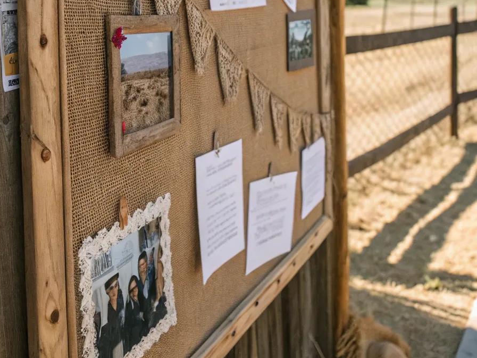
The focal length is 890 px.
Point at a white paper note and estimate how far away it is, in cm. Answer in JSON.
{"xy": [220, 205], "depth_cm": 171.7}
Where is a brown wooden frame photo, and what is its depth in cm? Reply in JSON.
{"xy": [115, 82], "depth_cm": 134.1}
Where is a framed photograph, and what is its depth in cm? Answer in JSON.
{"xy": [126, 293], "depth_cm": 139.8}
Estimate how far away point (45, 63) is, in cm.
122.2
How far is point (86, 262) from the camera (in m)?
1.31
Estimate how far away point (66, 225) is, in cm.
126.6
